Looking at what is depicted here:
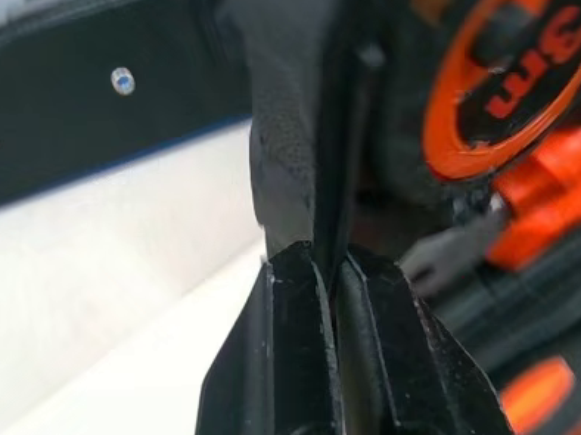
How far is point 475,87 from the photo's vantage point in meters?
0.079

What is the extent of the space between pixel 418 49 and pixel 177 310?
165mm

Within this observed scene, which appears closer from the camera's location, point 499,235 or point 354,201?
point 354,201

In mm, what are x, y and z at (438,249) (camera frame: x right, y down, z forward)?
(33, 7, 131)

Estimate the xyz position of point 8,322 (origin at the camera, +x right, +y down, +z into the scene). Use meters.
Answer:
(-0.118, 0.044, 0.238)

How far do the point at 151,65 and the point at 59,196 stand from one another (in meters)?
0.089

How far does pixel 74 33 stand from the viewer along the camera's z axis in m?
0.303

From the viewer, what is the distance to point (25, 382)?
0.678 feet

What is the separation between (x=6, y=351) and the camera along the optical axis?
0.222 meters

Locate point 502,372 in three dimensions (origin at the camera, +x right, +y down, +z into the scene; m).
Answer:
(0.053, 0.039, 0.145)

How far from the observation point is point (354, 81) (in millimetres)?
70

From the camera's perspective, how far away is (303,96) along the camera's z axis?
0.245ft

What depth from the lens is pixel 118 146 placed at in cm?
34.2

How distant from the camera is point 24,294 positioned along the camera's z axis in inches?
9.91

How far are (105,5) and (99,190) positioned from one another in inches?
3.84

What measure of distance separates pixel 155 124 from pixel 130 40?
0.050m

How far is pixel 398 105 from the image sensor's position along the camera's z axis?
7.5 centimetres

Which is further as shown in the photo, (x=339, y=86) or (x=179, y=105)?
(x=179, y=105)

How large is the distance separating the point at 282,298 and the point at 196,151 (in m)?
0.266

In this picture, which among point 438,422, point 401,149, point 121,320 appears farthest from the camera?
point 121,320

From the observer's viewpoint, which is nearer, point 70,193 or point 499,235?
point 499,235

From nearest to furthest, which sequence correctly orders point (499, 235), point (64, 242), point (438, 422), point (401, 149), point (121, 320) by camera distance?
point (438, 422) < point (401, 149) < point (499, 235) < point (121, 320) < point (64, 242)
